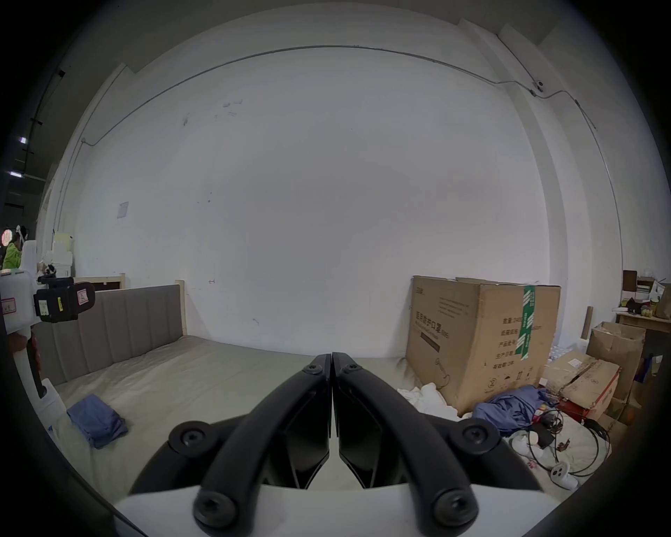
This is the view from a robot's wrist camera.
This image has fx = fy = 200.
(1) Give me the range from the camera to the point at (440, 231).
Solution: roughly 1095 mm
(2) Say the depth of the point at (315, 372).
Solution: roughly 82 mm
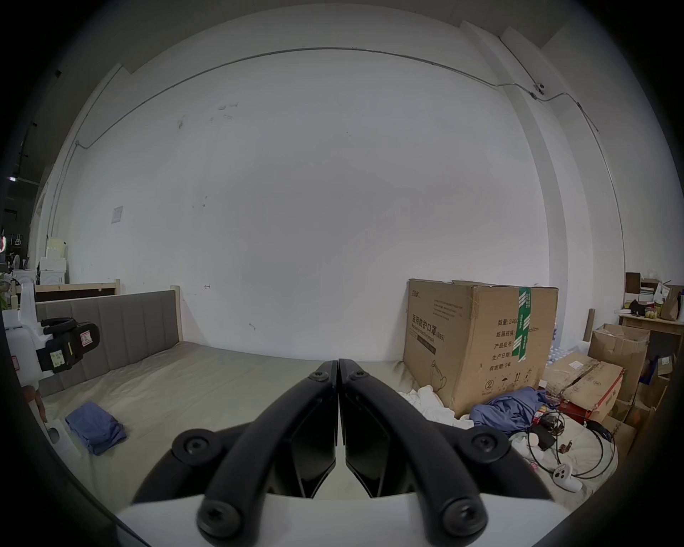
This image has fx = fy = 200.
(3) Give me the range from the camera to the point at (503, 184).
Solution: roughly 1122 mm
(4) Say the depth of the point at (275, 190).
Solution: roughly 1141 mm
